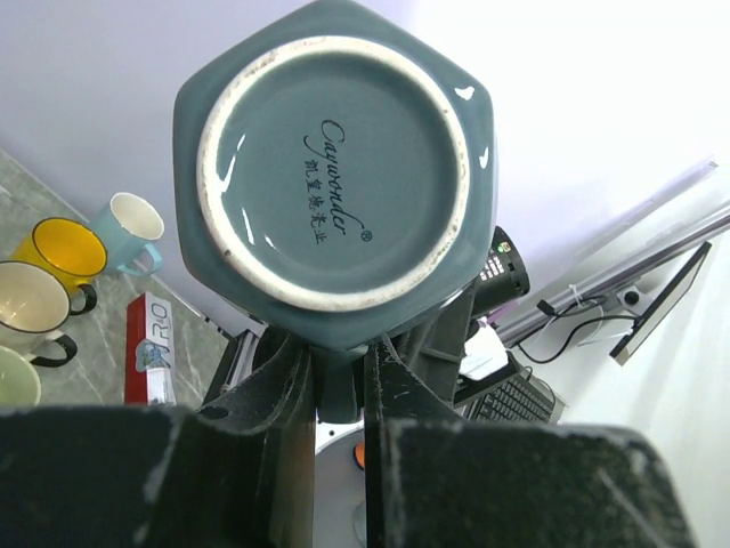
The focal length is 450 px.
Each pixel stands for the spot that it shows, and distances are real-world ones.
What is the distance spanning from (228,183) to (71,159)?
0.761 m

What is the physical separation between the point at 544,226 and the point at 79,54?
30.80 inches

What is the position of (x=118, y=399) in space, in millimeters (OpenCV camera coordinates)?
(-321, 160, 579)

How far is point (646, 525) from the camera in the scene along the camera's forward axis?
0.101 ft

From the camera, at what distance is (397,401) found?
0.082 meters

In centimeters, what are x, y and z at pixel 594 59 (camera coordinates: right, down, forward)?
(34.7, -32.5, 66.3)

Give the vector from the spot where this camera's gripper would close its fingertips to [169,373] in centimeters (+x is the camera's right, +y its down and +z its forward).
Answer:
(-26.3, 11.7, 46.6)

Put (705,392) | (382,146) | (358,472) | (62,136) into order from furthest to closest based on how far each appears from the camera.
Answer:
(705,392), (62,136), (382,146), (358,472)

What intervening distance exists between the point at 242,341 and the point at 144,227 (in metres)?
0.291

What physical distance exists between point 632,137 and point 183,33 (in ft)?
2.334

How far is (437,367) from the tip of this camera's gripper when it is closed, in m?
0.076

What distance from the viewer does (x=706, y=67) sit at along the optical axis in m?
0.681

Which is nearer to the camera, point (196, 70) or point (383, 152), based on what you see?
point (383, 152)

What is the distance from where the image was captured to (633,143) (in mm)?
734

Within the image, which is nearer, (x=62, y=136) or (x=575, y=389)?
(x=62, y=136)

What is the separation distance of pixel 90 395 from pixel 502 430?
642 millimetres

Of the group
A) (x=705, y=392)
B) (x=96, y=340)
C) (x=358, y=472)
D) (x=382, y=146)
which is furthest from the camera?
(x=705, y=392)

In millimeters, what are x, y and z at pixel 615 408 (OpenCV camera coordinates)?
(624, 325, 1096)

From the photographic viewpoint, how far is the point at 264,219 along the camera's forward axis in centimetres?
9.6

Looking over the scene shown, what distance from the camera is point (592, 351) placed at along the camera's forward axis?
1003mm

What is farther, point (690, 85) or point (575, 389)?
point (575, 389)

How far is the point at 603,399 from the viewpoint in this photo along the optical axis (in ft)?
3.545

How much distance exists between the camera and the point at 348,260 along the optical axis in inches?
3.86

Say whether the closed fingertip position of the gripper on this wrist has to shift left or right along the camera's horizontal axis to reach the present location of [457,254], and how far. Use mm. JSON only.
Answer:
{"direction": "right", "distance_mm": 27}

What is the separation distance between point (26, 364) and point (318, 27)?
1.583 feet

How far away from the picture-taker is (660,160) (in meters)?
0.754

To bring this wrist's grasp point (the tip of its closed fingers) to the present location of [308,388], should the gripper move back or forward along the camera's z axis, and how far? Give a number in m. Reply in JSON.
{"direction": "back", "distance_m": 0.061}
